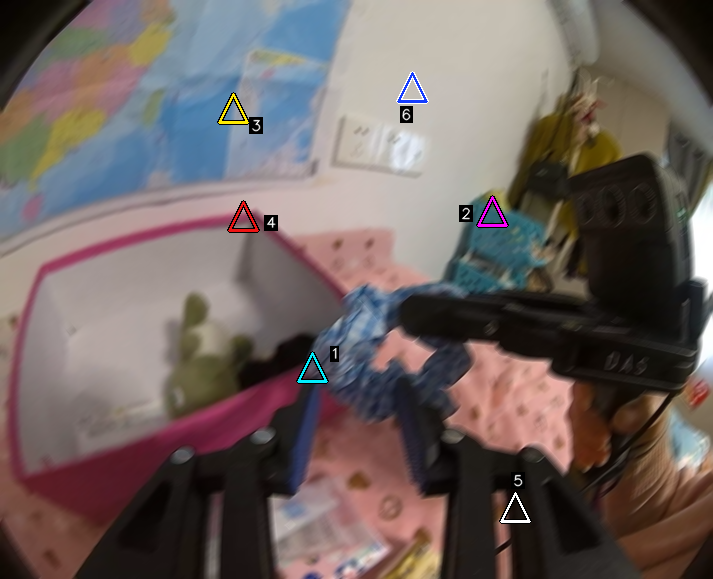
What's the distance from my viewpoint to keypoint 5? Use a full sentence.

As far as I can tell, keypoint 5 is 5.3 cm from the camera.

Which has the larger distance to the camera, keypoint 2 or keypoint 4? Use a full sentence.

Of keypoint 2 and keypoint 4, the camera is farther from keypoint 2.

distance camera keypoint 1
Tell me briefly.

The depth of keypoint 1 is 11.5 cm.

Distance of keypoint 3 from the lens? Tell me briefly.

The distance from the camera to keypoint 3 is 23.9 cm.

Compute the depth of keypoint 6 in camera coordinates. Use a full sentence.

In this image, the depth of keypoint 6 is roughly 37.7 cm.

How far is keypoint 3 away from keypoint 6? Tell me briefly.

Keypoint 3 and keypoint 6 are 33.6 cm apart.

